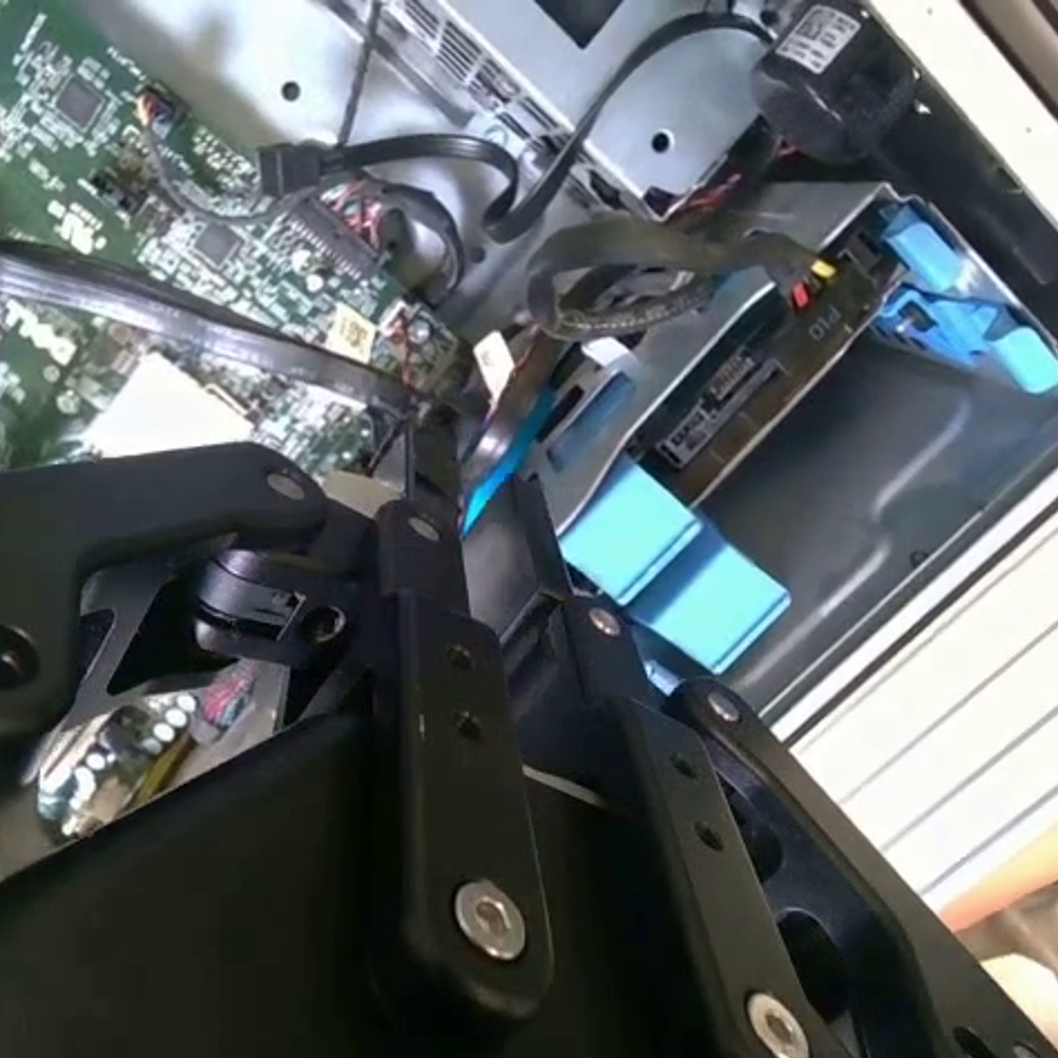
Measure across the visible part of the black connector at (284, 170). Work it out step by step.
Physical span ≈ 2.0 cm
Edges: (260, 170), (324, 170)
Span in pixels = 324 − 260 = 64 px
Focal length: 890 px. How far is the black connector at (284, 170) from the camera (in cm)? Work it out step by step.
Distance = focal length × physical span / span in pixels = 890 × 2.0 / 64 = 27.8 cm
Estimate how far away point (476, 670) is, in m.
0.091
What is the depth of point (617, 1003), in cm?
7.0
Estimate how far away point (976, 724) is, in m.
0.407
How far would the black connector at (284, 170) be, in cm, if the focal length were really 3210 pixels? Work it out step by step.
Distance = focal length × physical span / span in pixels = 3210 × 2.0 / 64 = 100.3 cm
